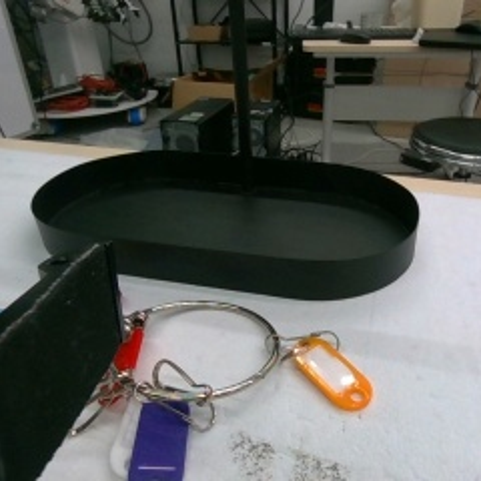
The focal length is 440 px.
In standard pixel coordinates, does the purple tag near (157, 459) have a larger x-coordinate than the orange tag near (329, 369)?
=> no
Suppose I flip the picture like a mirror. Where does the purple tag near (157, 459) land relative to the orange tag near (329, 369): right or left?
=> right
